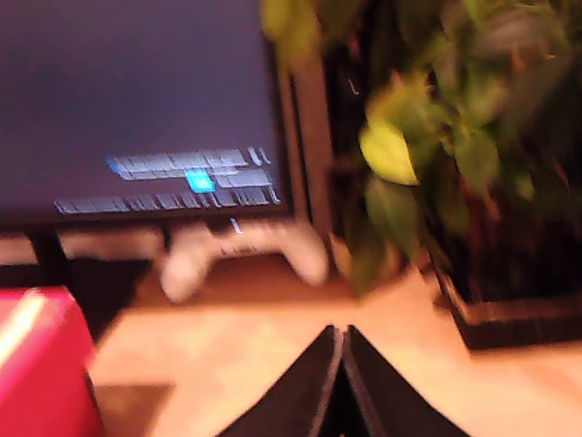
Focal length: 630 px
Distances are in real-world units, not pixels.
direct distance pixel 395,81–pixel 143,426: 30.2 cm
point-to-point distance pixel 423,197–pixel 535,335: 13.1 cm
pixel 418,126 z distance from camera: 41.8 cm
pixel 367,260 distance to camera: 55.0 cm
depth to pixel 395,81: 44.8 cm
